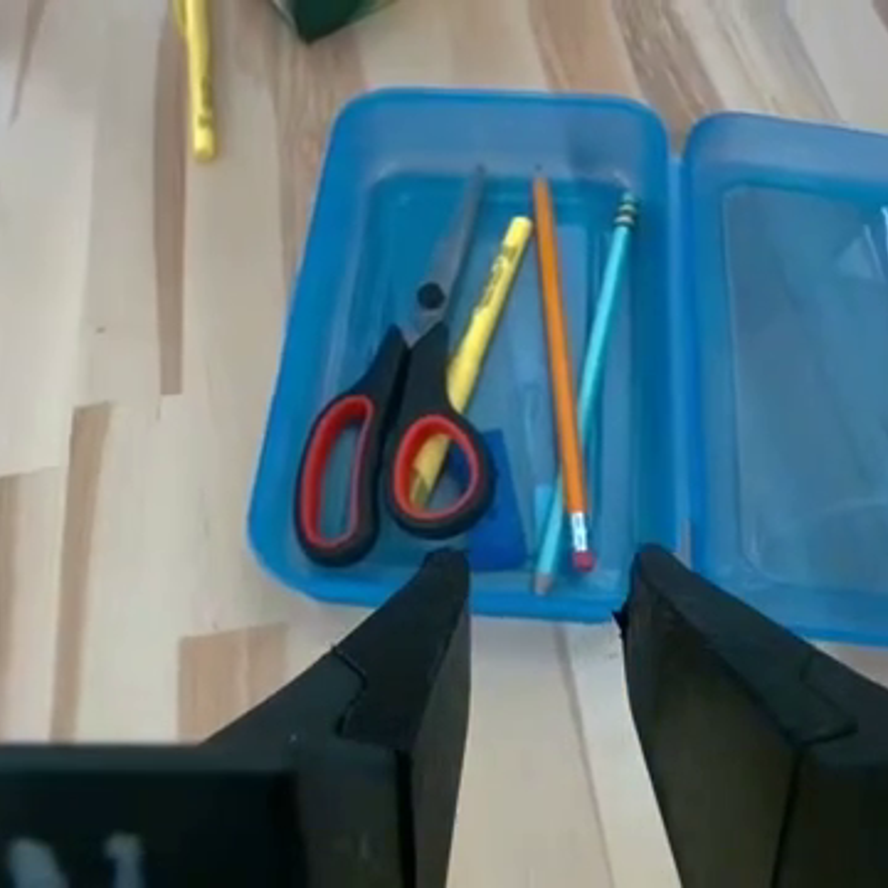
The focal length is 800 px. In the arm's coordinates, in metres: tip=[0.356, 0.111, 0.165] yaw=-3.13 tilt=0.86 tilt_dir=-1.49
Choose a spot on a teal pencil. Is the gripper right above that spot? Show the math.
Teal pencil: pixel (548, 553)
Where the gripper would land: (550, 759)
Gap right in the picture ≈ 0.002 m
Gap up in the picture ≈ 0.067 m
Picture right, in the arm's axes = (cos(yaw), sin(yaw)) = (cos(-3.13), sin(-3.13)) = (-1.000, -0.012)
Picture up, in the arm's axes = (-sin(yaw), cos(yaw)) = (0.012, -1.000)
Move = gap right × picture right + gap up × picture up = 0.002 × (-1.000, -0.012) + 0.067 × (0.012, -1.000) = (-0.001, -0.067) m
Target = tip + move = (0.356, 0.111) + (-0.001, -0.067) = (0.355, 0.044) m
Distance to move = √((-0.001)² + (-0.067)²) = 0.067 m
Lined up (within 0.02 m)? 0.067 ≥ 0.02, so no
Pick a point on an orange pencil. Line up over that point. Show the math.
Orange pencil: pixel (571, 452)
Where the gripper would land: (550, 759)
Gap right in the picture ≈ 0.012 m
Gap up in the picture ≈ 0.104 m
Picture right, in the arm's axes = (cos(yaw), sin(yaw)) = (cos(-3.13), sin(-3.13)) = (-1.000, -0.012)
Picture up, in the arm's axes = (-sin(yaw), cos(yaw)) = (0.012, -1.000)
Move = gap right × picture right + gap up × picture up = 0.012 × (-1.000, -0.012) + 0.104 × (0.012, -1.000) = (-0.011, -0.104) m
Target = tip + move = (0.356, 0.111) + (-0.011, -0.104) = (0.345, 0.007) m
Distance to move = √((-0.011)² + (-0.104)²) = 0.105 m
Lined up to begin with (within 0.02 m)? 0.105 ≥ 0.02, so no
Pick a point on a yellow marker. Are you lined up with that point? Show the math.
Yellow marker: pixel (467, 361)
Where the gripper would land: (550, 759)
Gap right in the picture ≈ -0.025 m
Gap up in the picture ≈ 0.143 m
Picture right, in the arm's axes = (cos(yaw), sin(yaw)) = (cos(-3.13), sin(-3.13)) = (-1.000, -0.012)
Picture up, in the arm's axes = (-sin(yaw), cos(yaw)) = (0.012, -1.000)
Move = gap right × picture right + gap up × picture up = -0.025 × (-1.000, -0.012) + 0.143 × (0.012, -1.000) = (0.027, -0.143) m
Target = tip + move = (0.356, 0.111) + (0.027, -0.143) = (0.383, -0.032) m
Distance to move = √(0.027² + (-0.143)²) = 0.146 m
Lined up (within 0.02 m)? 0.146 ≥ 0.02, so no
